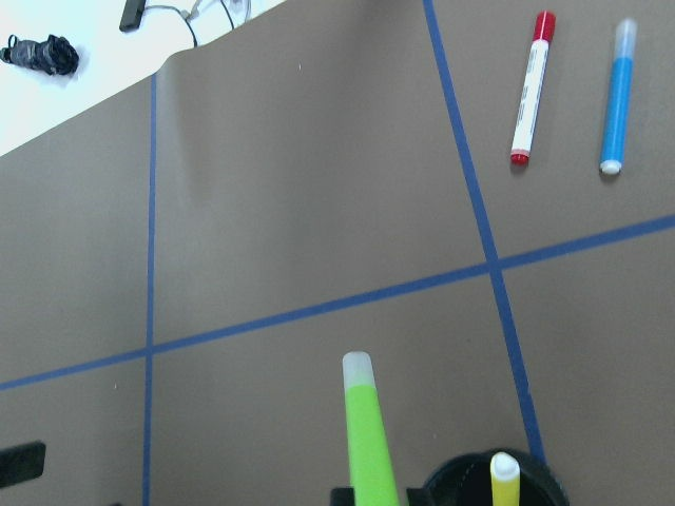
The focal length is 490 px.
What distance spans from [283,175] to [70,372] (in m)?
0.38

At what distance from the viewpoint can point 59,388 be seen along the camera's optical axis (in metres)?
0.63

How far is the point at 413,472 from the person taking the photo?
40.6 cm

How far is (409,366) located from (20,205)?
27.67 inches

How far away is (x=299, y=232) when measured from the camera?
1.720ft

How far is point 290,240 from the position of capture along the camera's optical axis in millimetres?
526

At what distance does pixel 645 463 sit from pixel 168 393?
457 millimetres

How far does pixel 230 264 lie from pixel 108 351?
20.6 centimetres

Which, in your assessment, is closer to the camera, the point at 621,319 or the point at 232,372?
the point at 621,319

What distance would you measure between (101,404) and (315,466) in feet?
0.99

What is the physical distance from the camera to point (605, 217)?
0.39 metres

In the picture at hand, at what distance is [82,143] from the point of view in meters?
0.75

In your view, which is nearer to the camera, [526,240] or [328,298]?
[526,240]

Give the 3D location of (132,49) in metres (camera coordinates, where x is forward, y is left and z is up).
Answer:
(0.937, 0.396, 0.390)

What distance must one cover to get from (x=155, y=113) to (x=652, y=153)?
1.979 ft

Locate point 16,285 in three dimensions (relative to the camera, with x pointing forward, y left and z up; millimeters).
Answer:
(735, 487, -51)

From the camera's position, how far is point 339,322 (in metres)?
0.47

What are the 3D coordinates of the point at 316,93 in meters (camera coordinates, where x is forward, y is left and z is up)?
(0.563, 0.024, 0.183)

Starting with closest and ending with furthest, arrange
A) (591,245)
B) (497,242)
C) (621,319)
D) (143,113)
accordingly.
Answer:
(621,319) < (591,245) < (497,242) < (143,113)

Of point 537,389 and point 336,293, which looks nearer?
point 537,389

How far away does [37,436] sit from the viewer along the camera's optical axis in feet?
2.05

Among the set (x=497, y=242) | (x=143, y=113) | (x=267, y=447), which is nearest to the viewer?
(x=497, y=242)

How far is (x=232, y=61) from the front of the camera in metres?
0.64
